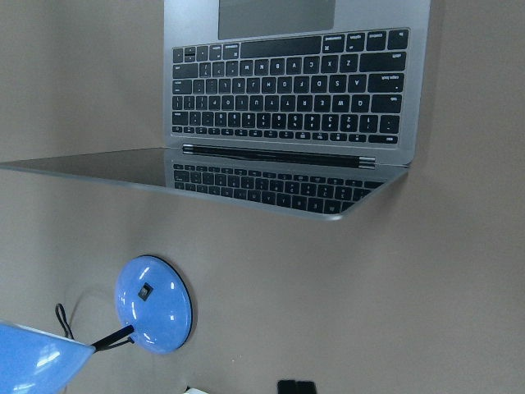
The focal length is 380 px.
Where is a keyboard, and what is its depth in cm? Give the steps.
Position in the image: (321, 89)
Edge pixels: (286, 142), (291, 38)
Apparent span = sqrt((291 - 286)^2 + (142 - 38)^2) = 104 px
Physical span: about 10.5 cm
Depth = focal length * physical span / apparent span = 380 * 10.5 / 104 = 38.4 cm
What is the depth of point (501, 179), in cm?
31.8
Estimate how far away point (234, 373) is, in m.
0.487
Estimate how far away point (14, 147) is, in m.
0.676
